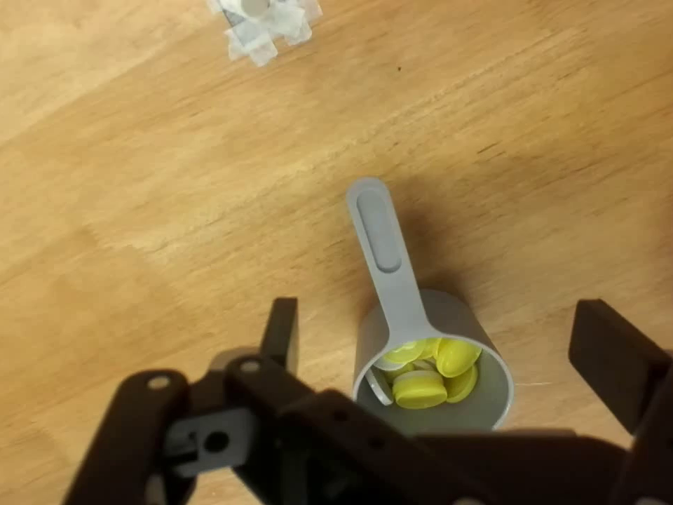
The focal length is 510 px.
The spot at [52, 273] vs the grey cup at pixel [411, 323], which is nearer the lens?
the grey cup at pixel [411, 323]
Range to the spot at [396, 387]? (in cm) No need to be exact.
30 cm
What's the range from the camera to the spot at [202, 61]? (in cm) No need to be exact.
25 cm
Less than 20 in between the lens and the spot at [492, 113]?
yes
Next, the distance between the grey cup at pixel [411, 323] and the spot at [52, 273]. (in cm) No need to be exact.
21 cm
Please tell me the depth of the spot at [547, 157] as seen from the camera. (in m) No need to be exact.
0.27 m
